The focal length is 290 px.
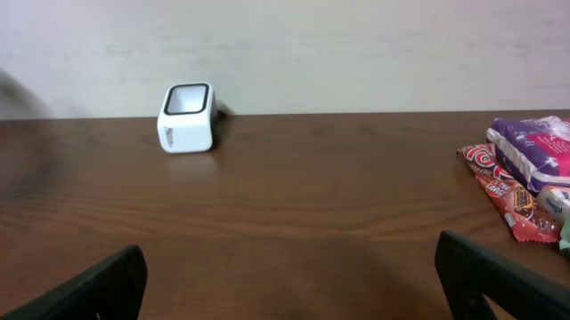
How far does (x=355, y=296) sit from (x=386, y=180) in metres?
0.190

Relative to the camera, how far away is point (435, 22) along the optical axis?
1.651 ft

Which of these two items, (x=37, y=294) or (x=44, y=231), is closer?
(x=37, y=294)

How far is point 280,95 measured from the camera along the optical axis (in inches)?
23.48

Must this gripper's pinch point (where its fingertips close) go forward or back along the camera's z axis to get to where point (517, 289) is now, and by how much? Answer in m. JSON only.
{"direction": "back", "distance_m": 0.033}

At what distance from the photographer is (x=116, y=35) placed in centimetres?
56.4

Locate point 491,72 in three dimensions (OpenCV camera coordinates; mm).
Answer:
(392, -162, 537)

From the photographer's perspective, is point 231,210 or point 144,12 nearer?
point 231,210

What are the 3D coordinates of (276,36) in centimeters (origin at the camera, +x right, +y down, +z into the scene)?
(-1.1, -22.9, 53.8)

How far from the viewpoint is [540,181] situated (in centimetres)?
31.8

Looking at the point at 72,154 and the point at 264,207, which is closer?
the point at 264,207

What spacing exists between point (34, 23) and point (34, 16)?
14 mm

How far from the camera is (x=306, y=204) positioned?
0.366 m

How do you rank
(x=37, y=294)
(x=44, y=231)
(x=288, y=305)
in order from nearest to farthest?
(x=288, y=305) < (x=37, y=294) < (x=44, y=231)

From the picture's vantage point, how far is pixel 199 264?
0.296m

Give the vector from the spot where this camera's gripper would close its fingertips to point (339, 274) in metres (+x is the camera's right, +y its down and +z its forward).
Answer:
(0.055, 0.076, 0.182)

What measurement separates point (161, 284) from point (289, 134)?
0.334m

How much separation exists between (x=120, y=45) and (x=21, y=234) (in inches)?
15.37

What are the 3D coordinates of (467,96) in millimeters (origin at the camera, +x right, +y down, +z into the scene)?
(363, -122, 563)

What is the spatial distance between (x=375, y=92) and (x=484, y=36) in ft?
0.671

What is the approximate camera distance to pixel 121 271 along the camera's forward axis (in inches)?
3.29

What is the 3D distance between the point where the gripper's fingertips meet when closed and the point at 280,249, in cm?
22.1

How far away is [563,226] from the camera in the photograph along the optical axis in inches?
11.15

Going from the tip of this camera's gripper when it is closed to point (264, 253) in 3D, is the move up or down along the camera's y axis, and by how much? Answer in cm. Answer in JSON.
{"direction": "down", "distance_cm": 6.5}

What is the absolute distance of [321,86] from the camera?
0.580m

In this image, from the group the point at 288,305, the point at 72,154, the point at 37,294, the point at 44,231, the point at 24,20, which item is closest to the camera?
the point at 288,305

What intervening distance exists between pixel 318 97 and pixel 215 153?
9.50 inches
